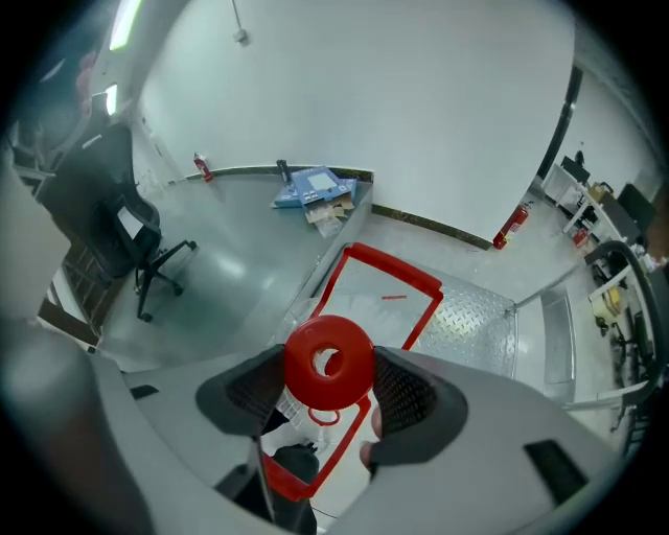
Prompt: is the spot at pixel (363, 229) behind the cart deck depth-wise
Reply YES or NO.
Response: YES

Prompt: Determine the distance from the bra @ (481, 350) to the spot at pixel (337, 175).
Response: no bra in this image

